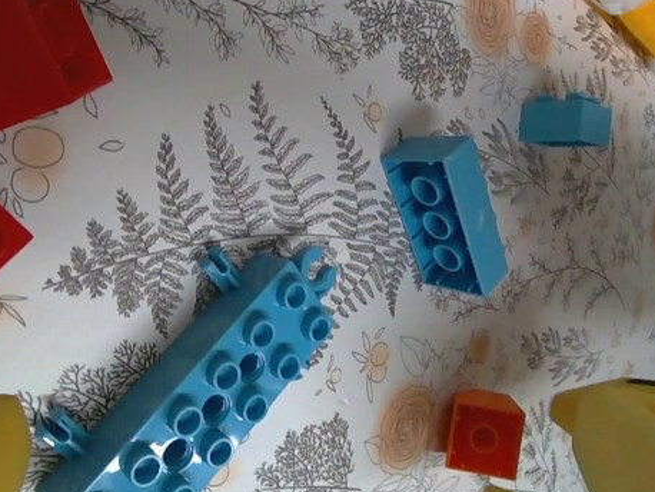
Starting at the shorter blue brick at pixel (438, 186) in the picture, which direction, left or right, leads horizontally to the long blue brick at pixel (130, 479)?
Left.
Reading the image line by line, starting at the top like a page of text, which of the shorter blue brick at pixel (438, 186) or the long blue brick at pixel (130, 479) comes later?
The long blue brick.
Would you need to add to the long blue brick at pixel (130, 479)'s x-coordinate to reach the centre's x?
Yes.
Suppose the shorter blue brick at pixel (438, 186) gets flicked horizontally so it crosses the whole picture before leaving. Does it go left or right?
Left.
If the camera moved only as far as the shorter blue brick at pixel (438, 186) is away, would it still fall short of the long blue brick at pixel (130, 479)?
No.
